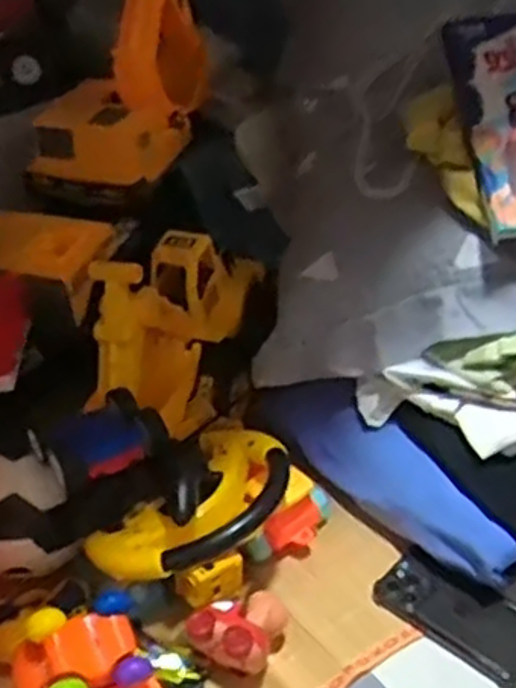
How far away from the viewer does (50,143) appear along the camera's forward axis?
3.840 ft

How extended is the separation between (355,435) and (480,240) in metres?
0.216

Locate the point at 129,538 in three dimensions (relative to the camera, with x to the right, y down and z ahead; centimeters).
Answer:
(-10.7, 16.2, 74.2)

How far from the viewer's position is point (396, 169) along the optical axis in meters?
0.886

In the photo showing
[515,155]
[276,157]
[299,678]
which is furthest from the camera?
[276,157]

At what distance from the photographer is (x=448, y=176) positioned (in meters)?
0.834

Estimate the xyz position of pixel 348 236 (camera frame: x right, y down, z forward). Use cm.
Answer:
(8.5, -10.0, 86.7)

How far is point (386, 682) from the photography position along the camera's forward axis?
0.715 metres

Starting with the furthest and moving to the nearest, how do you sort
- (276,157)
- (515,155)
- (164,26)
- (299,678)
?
(164,26) > (276,157) > (515,155) > (299,678)

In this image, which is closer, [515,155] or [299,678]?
[299,678]

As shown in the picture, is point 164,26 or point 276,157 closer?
point 276,157

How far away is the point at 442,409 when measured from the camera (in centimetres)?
81.5

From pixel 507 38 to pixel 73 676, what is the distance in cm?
71.4

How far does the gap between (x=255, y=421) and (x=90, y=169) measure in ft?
1.437

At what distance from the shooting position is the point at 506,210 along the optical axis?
775 millimetres

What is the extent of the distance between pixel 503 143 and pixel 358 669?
0.474m

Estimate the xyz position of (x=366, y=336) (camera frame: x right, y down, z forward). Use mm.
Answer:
(102, -6, 853)

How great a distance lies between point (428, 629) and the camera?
756 mm

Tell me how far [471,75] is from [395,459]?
1.221ft

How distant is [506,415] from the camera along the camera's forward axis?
784 millimetres

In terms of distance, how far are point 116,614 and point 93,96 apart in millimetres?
744

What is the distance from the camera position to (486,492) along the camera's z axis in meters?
0.765
